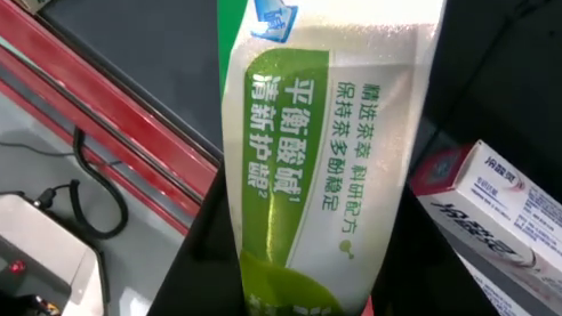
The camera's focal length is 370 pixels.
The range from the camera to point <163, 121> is 26 centimetres.
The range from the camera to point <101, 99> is 27 centimetres.
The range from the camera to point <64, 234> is 85 centimetres.
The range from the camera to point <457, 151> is 28 centimetres.
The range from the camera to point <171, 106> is 26 centimetres.
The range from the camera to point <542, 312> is 31 centimetres.
